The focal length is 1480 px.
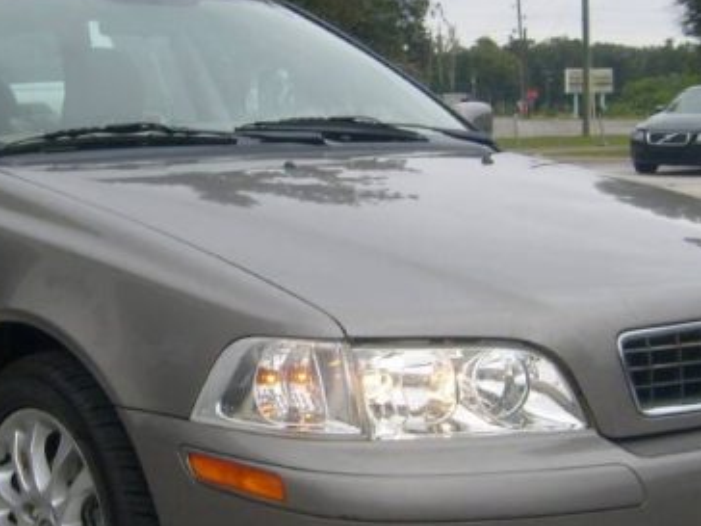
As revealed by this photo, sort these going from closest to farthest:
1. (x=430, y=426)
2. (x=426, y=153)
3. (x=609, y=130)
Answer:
(x=430, y=426)
(x=426, y=153)
(x=609, y=130)

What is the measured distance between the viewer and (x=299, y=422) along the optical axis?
2.61 m

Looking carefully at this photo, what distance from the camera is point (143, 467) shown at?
8.99 ft

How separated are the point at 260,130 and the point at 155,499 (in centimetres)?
141

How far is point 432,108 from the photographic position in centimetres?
458

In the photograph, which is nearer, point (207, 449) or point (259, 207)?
point (207, 449)

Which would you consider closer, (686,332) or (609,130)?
(686,332)

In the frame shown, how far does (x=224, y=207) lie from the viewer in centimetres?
312

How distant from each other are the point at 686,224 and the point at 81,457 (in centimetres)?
144

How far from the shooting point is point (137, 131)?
3.68 metres

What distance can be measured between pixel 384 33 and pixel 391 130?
6877cm

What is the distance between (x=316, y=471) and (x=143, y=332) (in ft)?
1.51

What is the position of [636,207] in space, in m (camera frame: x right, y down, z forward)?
(0.66, -0.13, 3.50)

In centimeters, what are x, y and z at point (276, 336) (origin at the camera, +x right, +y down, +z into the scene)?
(-13, 13, 263)

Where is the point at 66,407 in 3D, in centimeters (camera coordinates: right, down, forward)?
(-56, 28, 289)

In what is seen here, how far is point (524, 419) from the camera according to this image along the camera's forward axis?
266cm

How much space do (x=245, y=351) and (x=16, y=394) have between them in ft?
2.11

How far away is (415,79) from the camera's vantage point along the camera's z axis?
499cm

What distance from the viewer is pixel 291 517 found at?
8.37 feet

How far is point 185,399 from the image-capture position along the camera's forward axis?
268cm

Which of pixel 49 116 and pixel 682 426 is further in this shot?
pixel 49 116

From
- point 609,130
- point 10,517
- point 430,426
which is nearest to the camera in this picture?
point 430,426

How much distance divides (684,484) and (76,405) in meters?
1.15
